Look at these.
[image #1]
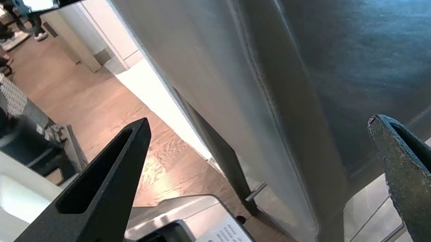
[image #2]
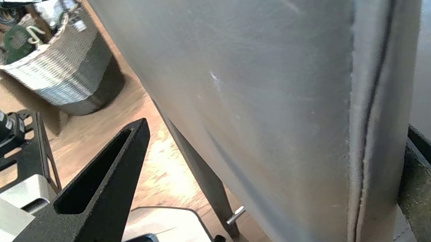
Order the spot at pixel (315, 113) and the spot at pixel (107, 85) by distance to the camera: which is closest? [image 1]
The spot at pixel (315, 113)
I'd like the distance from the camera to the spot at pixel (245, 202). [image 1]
Approx. 0.870 m
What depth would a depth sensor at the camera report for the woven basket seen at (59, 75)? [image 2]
Approx. 1.089 m
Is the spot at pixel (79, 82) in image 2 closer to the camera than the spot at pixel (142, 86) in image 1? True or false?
True
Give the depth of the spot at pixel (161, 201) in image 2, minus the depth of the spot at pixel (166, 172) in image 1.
-0.166 m
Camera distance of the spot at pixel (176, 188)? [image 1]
Approx. 1.067 m
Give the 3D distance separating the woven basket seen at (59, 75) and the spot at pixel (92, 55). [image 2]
Approx. 0.151 m
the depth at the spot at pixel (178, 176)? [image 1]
Approx. 1.105 m
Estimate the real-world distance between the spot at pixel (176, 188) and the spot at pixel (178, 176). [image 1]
Approx. 0.054 m
